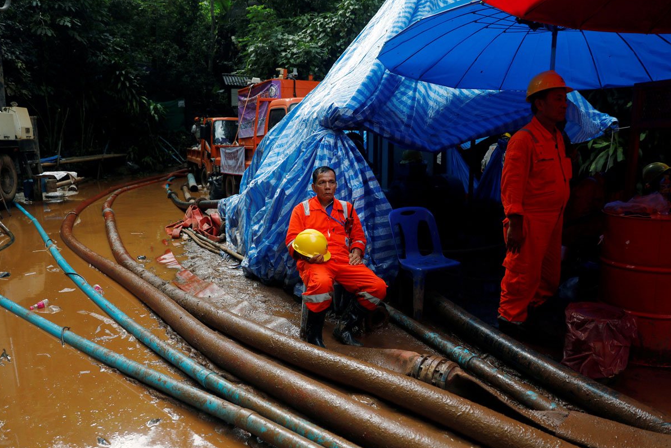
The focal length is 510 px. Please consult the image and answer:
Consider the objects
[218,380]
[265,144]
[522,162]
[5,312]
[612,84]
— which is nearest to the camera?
[218,380]

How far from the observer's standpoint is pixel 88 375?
137 inches

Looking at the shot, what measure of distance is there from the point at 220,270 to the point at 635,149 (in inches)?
171

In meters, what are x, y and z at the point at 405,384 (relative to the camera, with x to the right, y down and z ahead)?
(0.36, 0.84, 2.69)

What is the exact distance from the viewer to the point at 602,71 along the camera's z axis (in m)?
5.46

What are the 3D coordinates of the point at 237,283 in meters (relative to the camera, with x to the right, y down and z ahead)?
(-1.06, 0.64, 5.49)

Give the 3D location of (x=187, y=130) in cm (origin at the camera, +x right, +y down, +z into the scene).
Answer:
(-661, -416, 2266)

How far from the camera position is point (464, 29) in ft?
14.6

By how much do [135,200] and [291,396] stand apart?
10.2m

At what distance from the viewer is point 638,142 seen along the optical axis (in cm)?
440

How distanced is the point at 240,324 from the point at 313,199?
109 centimetres

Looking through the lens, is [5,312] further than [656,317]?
Yes

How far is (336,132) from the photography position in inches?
190

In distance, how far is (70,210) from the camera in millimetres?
10395

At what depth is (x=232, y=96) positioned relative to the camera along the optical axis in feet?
46.1

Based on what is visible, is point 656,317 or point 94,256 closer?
point 656,317

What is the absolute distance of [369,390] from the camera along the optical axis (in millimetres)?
2843

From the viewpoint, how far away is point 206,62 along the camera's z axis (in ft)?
77.1

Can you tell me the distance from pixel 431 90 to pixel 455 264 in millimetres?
2409

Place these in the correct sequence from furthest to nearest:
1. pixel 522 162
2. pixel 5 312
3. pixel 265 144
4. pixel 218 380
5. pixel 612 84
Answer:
pixel 265 144 → pixel 612 84 → pixel 5 312 → pixel 522 162 → pixel 218 380

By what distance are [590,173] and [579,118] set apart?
1825 mm

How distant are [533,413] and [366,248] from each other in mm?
2181

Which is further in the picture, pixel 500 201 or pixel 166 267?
pixel 500 201
